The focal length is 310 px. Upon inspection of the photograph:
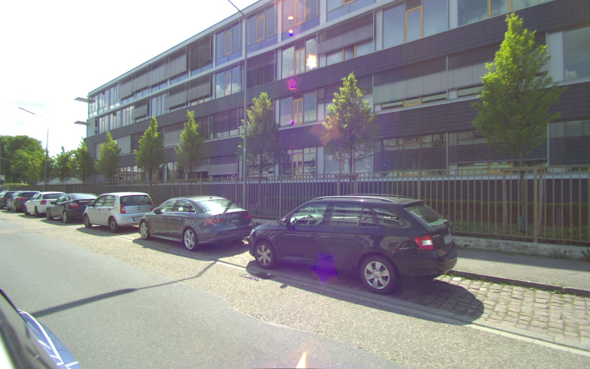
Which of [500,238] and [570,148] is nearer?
[500,238]

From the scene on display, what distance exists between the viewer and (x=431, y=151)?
52.9 ft

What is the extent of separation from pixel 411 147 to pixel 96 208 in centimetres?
1524

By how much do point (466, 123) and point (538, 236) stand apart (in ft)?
31.5

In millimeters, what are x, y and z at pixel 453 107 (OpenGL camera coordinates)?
(8153, 3689, -15304)

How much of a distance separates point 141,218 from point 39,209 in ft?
40.4

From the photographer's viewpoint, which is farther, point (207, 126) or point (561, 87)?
point (207, 126)

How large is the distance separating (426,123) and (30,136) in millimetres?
97141

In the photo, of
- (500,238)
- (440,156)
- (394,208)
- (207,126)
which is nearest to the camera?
(394,208)

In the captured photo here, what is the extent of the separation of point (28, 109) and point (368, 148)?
34.0 m

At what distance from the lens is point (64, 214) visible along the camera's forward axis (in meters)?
14.8

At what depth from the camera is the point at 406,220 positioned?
462 centimetres

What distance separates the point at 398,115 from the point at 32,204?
72.9 feet

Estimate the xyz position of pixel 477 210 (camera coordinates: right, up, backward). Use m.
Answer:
(4.59, -0.64, -7.54)

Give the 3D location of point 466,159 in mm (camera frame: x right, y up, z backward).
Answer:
(8629, 1122, -15004)

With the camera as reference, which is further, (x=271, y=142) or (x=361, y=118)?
(x=271, y=142)

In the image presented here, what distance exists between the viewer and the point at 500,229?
735cm

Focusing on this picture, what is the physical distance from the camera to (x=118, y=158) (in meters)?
25.0

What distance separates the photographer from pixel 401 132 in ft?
55.4

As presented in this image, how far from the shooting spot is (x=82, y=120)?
159 ft

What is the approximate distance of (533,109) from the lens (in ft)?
26.3

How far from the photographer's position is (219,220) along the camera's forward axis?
798cm

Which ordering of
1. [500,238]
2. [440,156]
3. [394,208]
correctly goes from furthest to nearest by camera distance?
[440,156] → [500,238] → [394,208]
